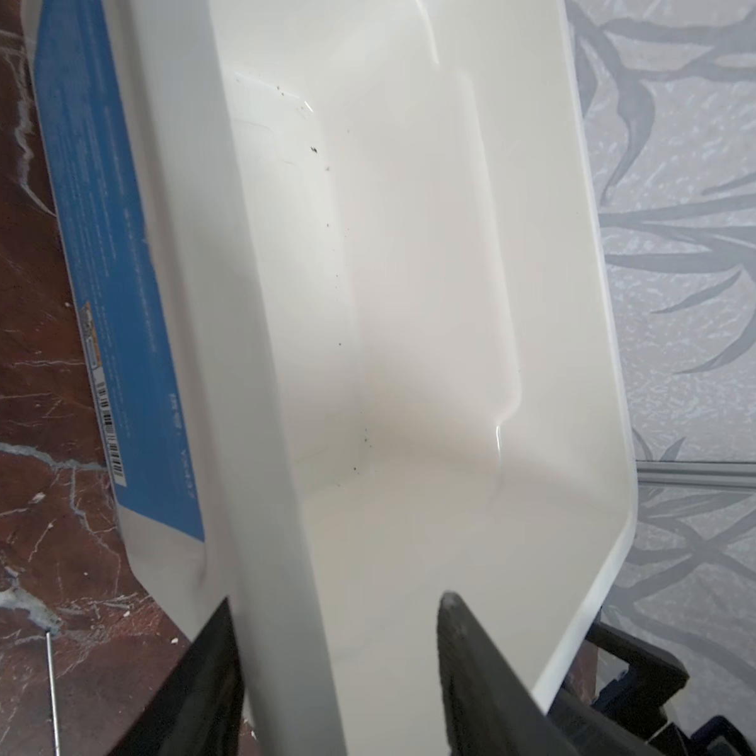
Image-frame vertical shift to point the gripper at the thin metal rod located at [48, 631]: down
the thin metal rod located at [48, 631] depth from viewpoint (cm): 18.7
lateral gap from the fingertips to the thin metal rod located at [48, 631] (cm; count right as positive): -12.9
